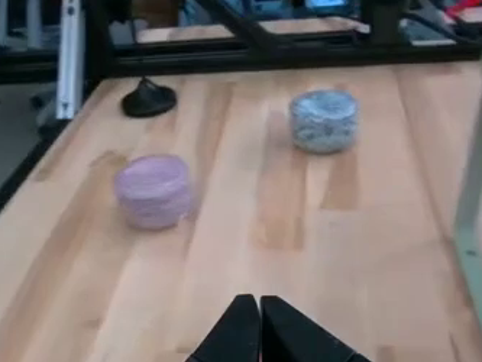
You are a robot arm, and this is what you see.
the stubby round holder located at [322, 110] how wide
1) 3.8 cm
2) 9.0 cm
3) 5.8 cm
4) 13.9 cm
3
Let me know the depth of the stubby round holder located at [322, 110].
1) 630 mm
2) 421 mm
2
